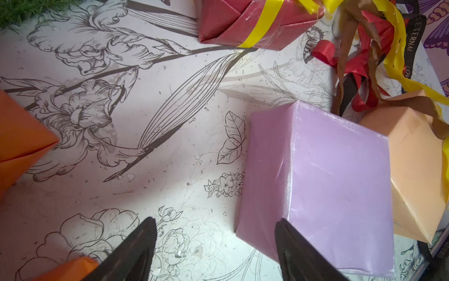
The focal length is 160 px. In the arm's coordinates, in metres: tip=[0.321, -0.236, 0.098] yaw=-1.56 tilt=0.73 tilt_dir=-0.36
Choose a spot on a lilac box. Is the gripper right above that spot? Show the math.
Lilac box: pixel (328, 182)
Going straight down, the gripper lands at: (193, 201)
Offset right in the picture: about 0.106 m
Offset up in the picture: about 0.022 m
Picture right, in the arm's axes = (cos(yaw), sin(yaw)) = (cos(-1.56), sin(-1.56)) = (0.011, -1.000)
Picture up, in the arm's axes = (-sin(yaw), cos(yaw)) = (1.000, 0.011)
Move = offset right * picture right + offset up * picture up = 0.106 * (0.011, -1.000) + 0.022 * (1.000, 0.011) = (0.023, -0.106) m
New position = tip + move = (0.321, -0.236) + (0.023, -0.106) = (0.344, -0.342) m
Distance to move = sqrt(0.023^2 + (-0.106)^2) = 0.108 m
Lined up (within 0.02 m)? 0.108 >= 0.02, so no
